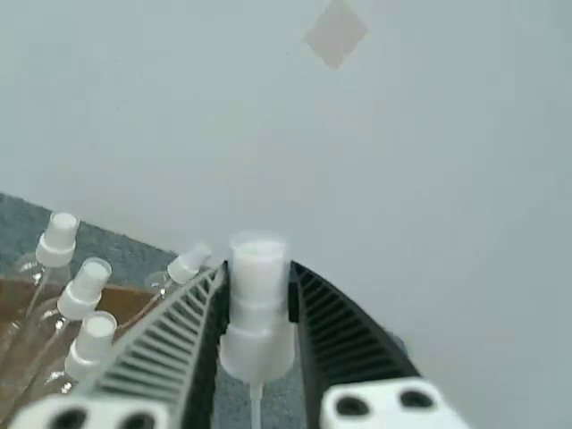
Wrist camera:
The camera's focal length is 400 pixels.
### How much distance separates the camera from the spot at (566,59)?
57.7 cm.

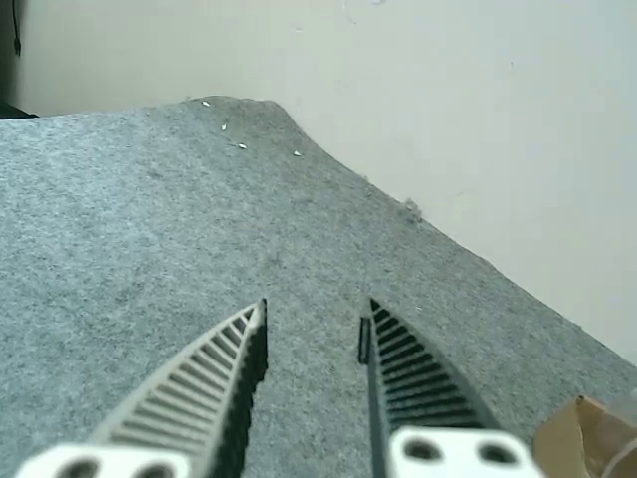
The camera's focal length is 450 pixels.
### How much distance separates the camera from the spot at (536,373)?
33.5 cm.

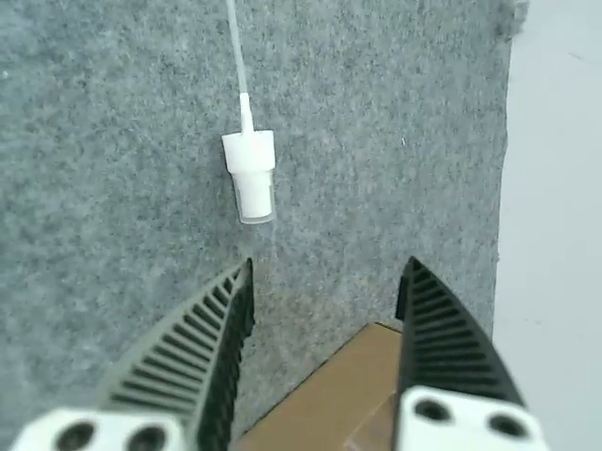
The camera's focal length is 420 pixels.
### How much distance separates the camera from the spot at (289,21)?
19.8 cm.

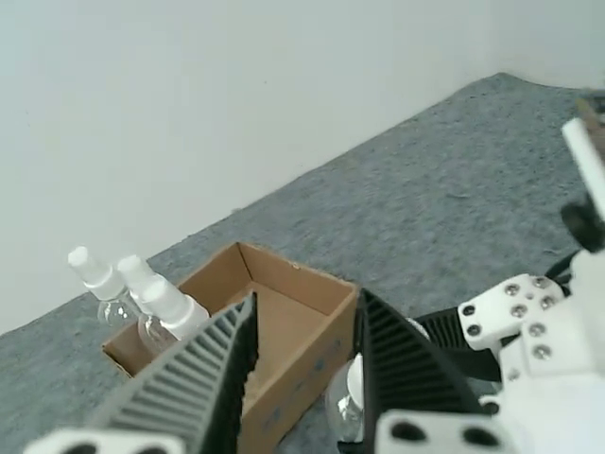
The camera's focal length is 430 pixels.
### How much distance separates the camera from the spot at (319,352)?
28.6 cm.

